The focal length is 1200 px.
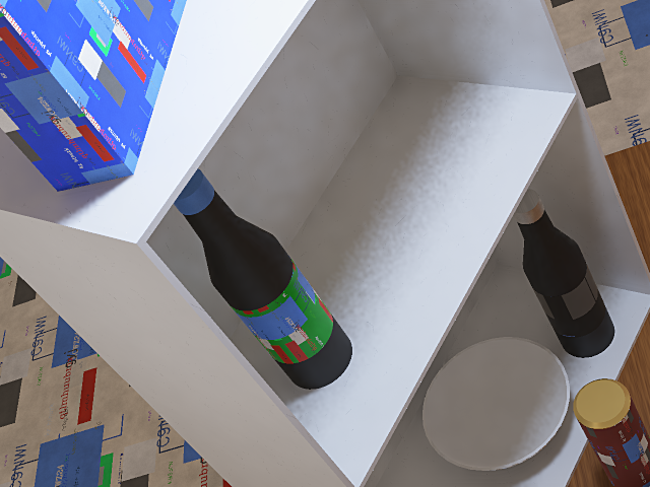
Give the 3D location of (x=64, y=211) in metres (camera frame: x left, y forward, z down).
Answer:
(0.161, 0.741, -0.020)

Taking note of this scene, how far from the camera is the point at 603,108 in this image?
8.282 feet

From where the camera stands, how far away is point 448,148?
3.609 ft

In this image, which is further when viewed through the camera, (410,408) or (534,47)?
(410,408)

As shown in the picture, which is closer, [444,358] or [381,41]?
[381,41]

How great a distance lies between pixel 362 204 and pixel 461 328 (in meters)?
0.326

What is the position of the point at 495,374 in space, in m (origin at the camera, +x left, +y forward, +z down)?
(-0.186, 1.303, 0.143)

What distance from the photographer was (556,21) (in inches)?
108.60

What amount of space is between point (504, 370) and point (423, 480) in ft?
0.486

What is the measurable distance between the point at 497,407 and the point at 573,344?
10.6 cm

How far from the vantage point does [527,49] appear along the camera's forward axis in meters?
1.057

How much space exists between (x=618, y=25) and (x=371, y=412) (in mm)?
1922

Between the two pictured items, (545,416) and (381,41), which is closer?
(381,41)

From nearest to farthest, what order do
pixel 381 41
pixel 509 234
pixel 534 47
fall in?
pixel 534 47 < pixel 381 41 < pixel 509 234

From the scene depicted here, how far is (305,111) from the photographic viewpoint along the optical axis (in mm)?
1095

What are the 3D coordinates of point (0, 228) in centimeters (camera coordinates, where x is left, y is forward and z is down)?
(21.7, 80.5, -1.0)

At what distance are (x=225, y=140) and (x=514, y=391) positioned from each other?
46.3 cm

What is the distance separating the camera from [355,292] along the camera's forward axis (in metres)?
1.037

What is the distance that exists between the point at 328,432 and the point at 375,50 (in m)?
0.399

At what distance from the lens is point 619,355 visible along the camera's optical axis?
126.3cm

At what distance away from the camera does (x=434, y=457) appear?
4.209ft

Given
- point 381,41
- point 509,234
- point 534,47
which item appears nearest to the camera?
point 534,47

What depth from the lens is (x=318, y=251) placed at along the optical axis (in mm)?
1089
